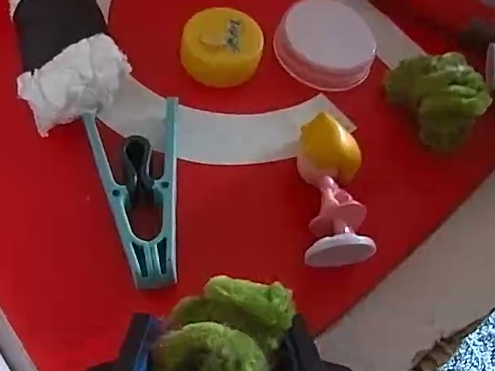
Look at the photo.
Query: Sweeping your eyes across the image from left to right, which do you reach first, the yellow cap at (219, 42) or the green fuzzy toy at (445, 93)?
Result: the yellow cap
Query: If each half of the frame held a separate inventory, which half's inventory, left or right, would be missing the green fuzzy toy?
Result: left
